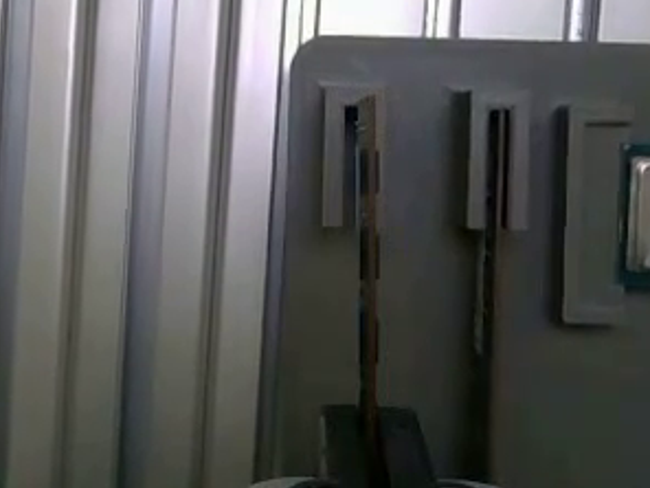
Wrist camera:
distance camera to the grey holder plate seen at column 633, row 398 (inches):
10
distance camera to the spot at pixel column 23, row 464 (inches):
10
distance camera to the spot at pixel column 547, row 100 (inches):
9
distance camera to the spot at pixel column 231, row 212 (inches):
9
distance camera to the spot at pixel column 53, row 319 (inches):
10
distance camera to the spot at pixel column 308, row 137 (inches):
9
